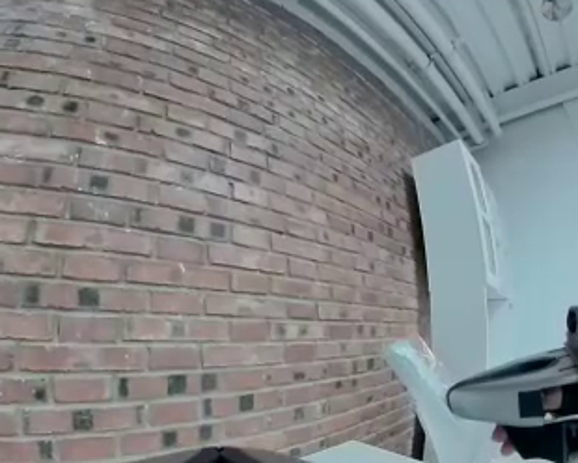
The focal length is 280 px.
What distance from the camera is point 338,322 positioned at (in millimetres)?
879

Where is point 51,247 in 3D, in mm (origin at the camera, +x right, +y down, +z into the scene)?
(-427, 4, 406)

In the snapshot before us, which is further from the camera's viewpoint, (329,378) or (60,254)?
(329,378)

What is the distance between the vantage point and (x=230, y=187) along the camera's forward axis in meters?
0.73

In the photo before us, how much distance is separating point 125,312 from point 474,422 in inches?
21.61

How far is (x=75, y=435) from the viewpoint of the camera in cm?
31.7

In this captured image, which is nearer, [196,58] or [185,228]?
[185,228]

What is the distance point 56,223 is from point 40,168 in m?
0.12

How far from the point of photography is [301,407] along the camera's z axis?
68.7 centimetres

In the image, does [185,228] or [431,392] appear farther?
[185,228]

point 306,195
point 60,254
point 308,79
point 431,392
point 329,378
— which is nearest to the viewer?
point 431,392

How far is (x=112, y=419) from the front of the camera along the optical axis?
37.4 cm

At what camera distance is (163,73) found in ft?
2.32

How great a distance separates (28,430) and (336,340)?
2.751 ft

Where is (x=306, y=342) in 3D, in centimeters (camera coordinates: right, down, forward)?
(5.9, 30.9, 76.2)

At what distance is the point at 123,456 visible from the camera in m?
0.36

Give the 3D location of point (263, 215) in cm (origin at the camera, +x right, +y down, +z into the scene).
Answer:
(-6.7, -4.4, 78.1)

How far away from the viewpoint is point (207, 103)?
775mm

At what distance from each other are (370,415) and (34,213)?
1.17m

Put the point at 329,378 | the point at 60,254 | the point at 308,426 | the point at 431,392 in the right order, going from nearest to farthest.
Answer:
1. the point at 431,392
2. the point at 60,254
3. the point at 308,426
4. the point at 329,378

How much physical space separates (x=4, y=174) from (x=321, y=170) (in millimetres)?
909

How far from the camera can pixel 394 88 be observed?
6.349 feet

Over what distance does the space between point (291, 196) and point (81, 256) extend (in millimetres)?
607
